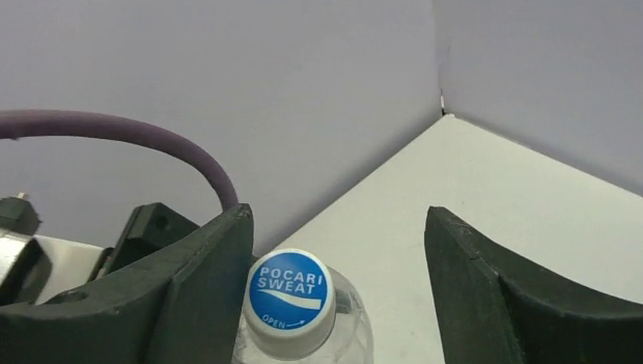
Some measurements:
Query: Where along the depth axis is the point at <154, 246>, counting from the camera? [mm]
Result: About 231 mm from the camera.
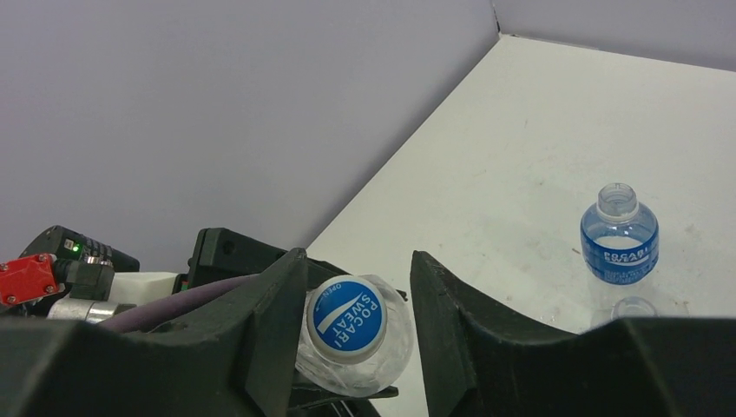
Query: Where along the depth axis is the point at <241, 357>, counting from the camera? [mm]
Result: About 71 mm from the camera.
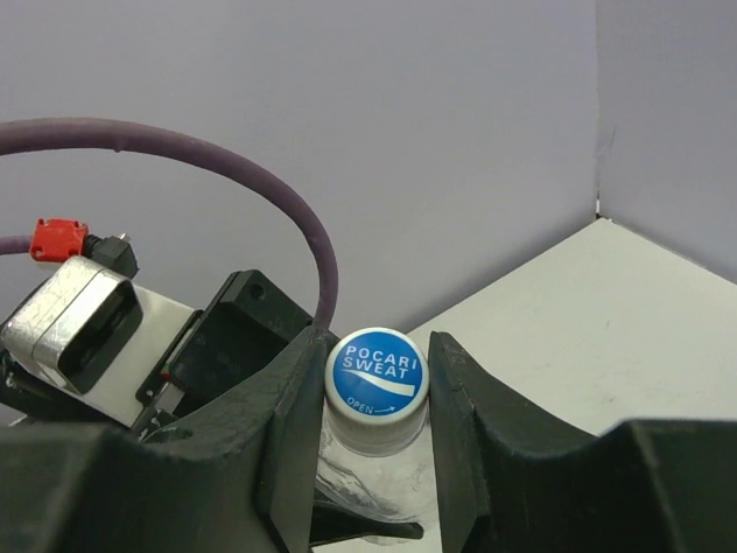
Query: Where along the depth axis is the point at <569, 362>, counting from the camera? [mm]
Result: About 702 mm from the camera.
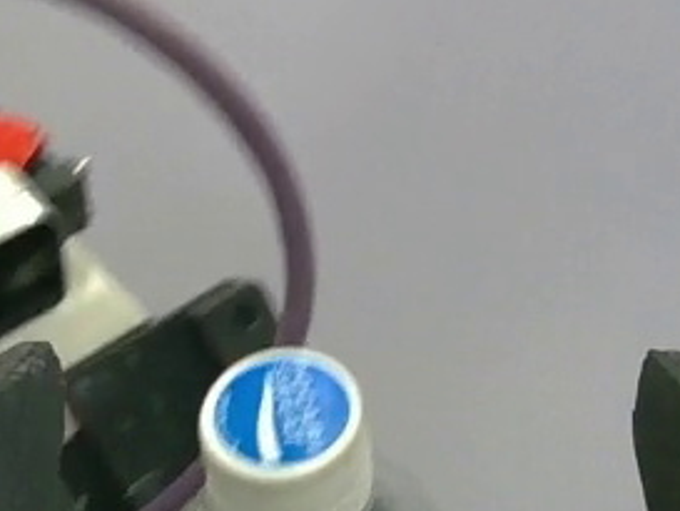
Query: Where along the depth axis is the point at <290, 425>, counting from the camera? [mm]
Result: About 195 mm from the camera.
